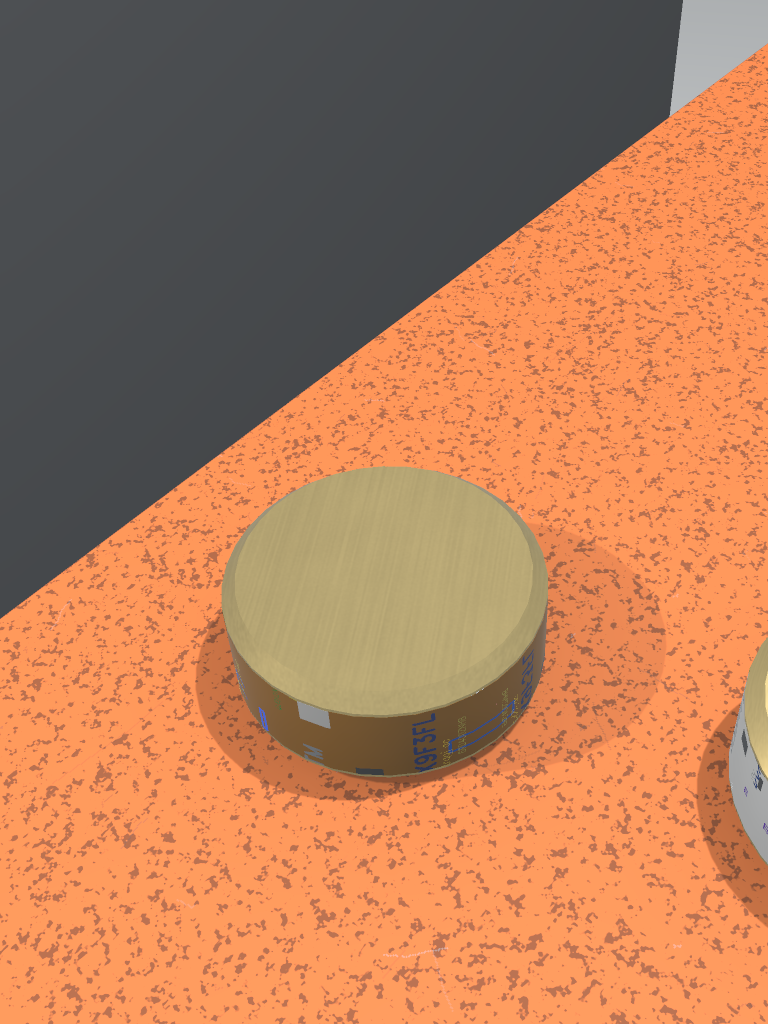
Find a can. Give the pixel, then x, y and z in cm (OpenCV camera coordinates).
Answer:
(387,620), at (0.1, 2.7, 31.8)

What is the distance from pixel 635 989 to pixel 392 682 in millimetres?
87

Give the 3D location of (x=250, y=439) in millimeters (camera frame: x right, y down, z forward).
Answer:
(-44, -24, 420)

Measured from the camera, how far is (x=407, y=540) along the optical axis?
337 millimetres

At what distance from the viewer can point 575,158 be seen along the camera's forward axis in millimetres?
1028

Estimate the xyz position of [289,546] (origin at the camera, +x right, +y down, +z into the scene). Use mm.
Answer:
(-25, 9, 337)

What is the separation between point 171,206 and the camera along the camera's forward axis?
2.340ft

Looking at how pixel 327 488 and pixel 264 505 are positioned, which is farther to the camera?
pixel 264 505

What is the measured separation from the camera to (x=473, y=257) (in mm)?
979

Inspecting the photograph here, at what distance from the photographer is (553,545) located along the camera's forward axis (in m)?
0.380

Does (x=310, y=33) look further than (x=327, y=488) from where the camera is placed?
Yes

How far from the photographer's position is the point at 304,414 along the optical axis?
427 millimetres

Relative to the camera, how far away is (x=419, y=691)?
0.304 metres

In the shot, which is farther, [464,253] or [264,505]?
[464,253]

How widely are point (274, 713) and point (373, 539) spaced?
5.3 cm

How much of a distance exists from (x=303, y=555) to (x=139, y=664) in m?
0.061

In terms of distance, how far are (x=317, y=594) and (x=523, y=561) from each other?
5.4cm

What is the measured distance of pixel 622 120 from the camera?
105.9cm
